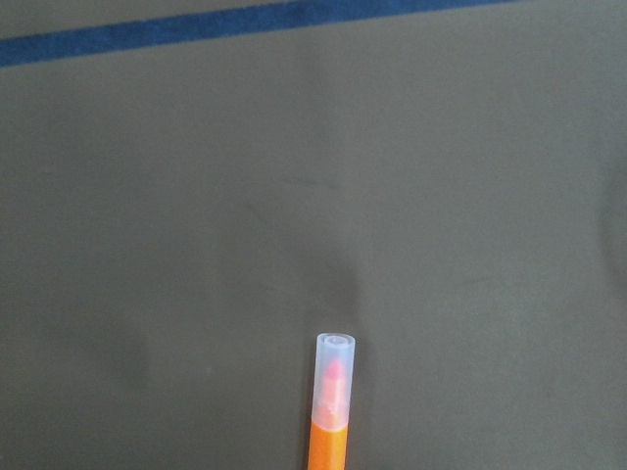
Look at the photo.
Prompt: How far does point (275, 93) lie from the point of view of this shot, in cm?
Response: 17.9 cm.

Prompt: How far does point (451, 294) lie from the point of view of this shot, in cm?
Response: 19.5 cm.

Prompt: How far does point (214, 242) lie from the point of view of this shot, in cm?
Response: 18.7 cm.

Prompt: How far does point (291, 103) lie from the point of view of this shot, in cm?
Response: 18.0 cm.

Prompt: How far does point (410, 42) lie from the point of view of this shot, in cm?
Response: 17.9 cm.

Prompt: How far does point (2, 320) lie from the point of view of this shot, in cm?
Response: 18.8 cm.

